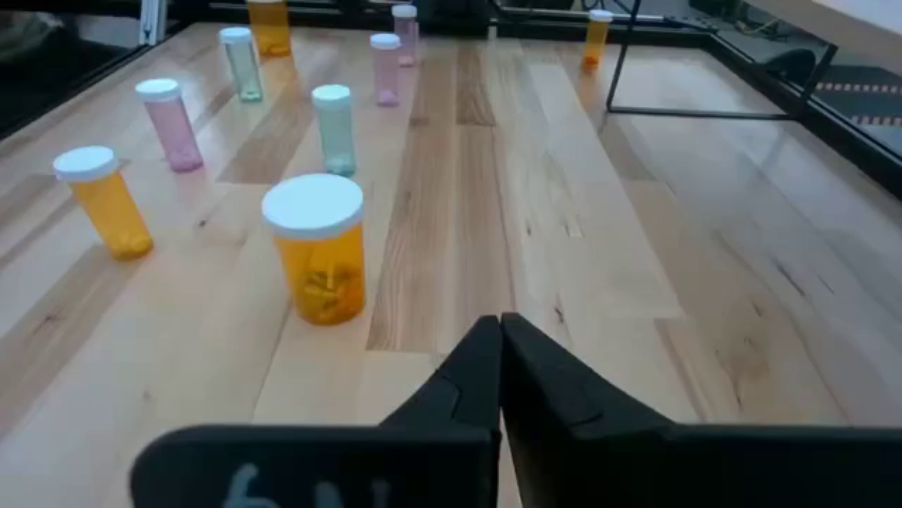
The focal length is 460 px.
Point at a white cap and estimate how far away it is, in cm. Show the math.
Position in the image: (314, 202)
Edges: (262, 206), (361, 206)
Size in the image = 361 - 262 = 99 px
Actual size ≈ 4.4 cm
Distance from the camera = focal length * actual size / size in the image = 460 * 4.4 / 99 = 20.4 cm
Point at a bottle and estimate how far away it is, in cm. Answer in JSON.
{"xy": [330, 93], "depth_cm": 31.1}
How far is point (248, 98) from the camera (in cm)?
44.1
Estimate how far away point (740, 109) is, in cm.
49.6
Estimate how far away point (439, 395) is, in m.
0.066
